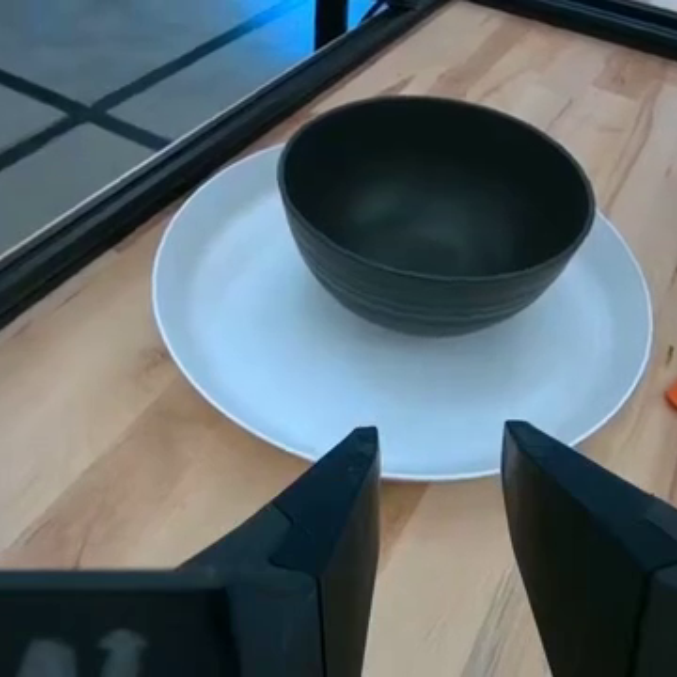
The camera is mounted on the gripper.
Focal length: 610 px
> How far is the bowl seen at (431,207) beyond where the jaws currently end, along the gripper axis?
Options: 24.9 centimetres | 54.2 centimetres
24.9 centimetres
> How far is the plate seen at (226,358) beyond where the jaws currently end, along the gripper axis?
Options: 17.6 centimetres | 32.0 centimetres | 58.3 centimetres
17.6 centimetres
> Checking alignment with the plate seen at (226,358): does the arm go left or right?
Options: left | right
left
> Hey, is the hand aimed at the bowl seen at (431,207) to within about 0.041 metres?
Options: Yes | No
Yes
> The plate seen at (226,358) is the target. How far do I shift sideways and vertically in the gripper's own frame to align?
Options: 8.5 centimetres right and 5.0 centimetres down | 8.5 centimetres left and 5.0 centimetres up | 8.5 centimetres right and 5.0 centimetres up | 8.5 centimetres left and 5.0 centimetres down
8.5 centimetres left and 5.0 centimetres down
